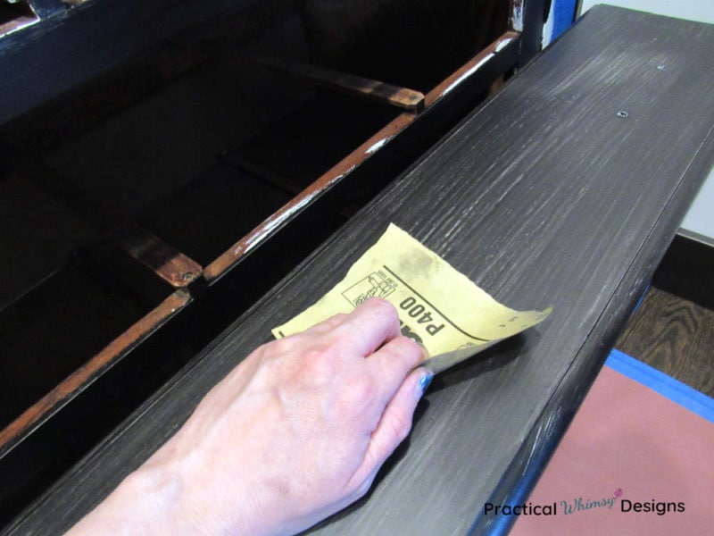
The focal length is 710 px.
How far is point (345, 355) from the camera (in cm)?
34.0
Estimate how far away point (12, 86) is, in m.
0.348
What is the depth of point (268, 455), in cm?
31.5
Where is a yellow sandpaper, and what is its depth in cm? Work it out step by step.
Pixel: (419, 302)
Opposite edges: (339, 283), (540, 321)
Apparent span = sqrt((540 - 339)^2 + (321 - 283)^2) = 205 px
Physical span ≈ 11.5 cm
Depth = focal length * physical span / apparent span = 710 * 11.5 / 205 = 39.8 cm
